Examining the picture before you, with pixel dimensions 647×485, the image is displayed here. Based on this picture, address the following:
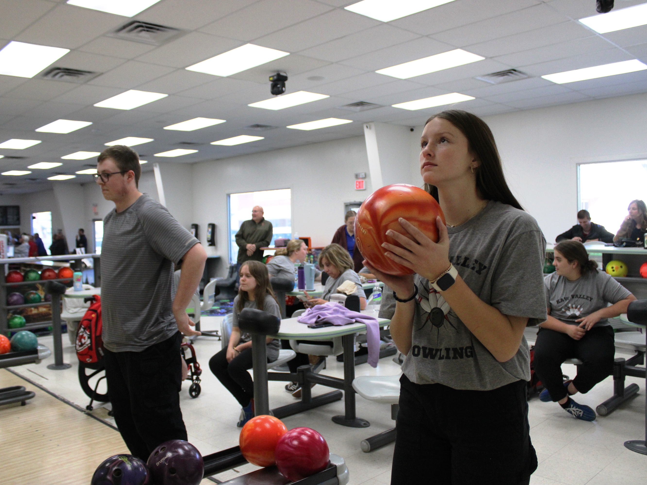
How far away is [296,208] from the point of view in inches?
454

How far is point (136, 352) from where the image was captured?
7.08ft

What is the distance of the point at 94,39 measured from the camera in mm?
4746

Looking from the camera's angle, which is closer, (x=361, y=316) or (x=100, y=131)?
(x=361, y=316)

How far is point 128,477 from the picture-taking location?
48.8 inches

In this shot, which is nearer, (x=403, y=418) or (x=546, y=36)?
(x=403, y=418)

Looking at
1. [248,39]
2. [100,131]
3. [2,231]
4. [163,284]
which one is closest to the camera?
[163,284]

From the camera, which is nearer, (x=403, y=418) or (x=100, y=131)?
(x=403, y=418)

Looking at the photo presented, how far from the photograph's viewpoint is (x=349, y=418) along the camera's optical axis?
3733mm

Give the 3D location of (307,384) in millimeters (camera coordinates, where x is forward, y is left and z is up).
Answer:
(4058, 119, -1094)

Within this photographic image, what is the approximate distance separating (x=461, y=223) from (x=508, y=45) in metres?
4.58

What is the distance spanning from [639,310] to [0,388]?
4.93 m

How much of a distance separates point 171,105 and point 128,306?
5.83 meters

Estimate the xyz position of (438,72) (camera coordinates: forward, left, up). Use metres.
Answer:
(6.04, -1.31, 1.94)

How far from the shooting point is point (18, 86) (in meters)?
6.20

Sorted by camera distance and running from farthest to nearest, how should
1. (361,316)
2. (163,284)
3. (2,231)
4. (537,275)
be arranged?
1. (2,231)
2. (361,316)
3. (163,284)
4. (537,275)

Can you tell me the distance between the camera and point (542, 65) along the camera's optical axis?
5853 millimetres

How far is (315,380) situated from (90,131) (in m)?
7.20

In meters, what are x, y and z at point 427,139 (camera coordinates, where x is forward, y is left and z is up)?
(1.24, -0.24, 0.24)

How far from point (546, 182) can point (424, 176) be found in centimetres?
743

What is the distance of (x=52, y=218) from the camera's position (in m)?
20.5

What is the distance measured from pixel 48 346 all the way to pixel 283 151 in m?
6.55

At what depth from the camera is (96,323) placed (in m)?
3.81
